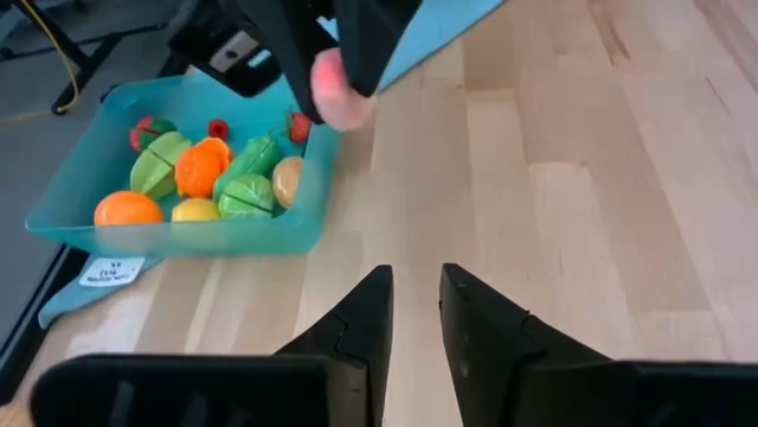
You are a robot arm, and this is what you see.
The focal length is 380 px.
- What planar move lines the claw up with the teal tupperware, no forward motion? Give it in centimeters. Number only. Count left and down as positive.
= [22.6, -3.3]
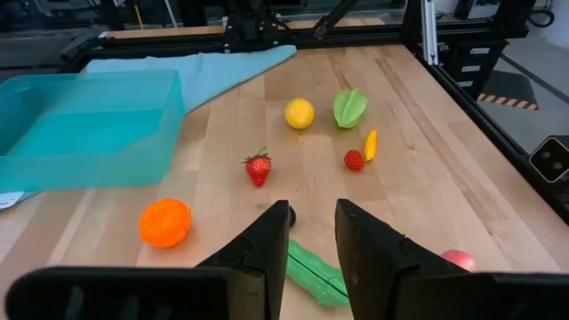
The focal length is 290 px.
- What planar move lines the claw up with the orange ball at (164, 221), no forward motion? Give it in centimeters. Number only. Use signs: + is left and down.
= [13.0, 9.5]
